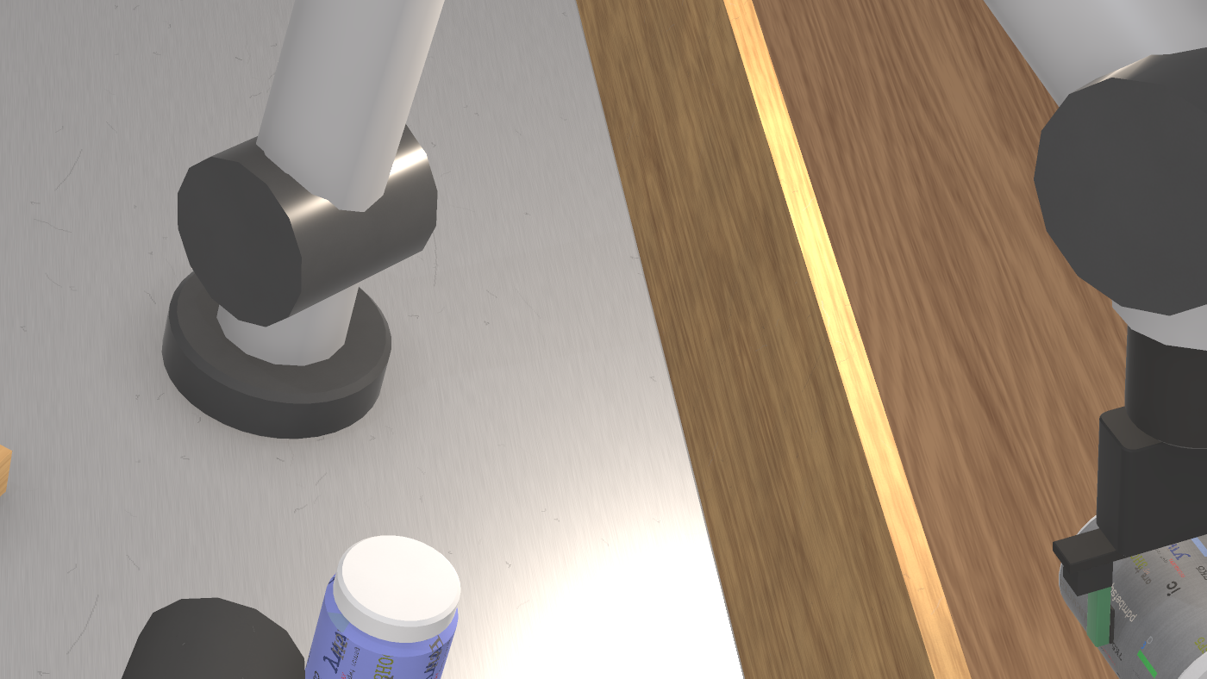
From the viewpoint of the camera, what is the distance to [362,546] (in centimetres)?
140.9

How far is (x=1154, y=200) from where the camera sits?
3.743 ft

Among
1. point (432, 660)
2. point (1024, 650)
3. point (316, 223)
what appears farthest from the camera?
point (1024, 650)

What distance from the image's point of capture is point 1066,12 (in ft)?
3.82

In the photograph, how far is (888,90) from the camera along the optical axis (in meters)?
3.22

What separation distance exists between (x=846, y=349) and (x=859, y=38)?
1.67 m

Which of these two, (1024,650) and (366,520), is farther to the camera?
(1024,650)

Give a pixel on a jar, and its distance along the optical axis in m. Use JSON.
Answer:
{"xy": [386, 613], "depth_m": 1.380}

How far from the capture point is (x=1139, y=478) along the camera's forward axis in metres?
1.25

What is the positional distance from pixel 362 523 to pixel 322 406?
2.83 inches

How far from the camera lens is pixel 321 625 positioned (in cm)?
140.9

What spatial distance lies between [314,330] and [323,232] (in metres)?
0.09

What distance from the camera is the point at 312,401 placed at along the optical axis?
5.386 feet

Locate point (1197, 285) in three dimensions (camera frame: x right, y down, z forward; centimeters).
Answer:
(23.0, -2.1, 114.2)

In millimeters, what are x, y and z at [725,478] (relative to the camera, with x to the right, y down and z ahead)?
(75, 86, 1814)

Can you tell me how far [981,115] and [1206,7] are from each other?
81.60 inches

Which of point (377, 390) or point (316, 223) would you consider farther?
point (377, 390)

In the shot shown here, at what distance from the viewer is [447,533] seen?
1635 millimetres
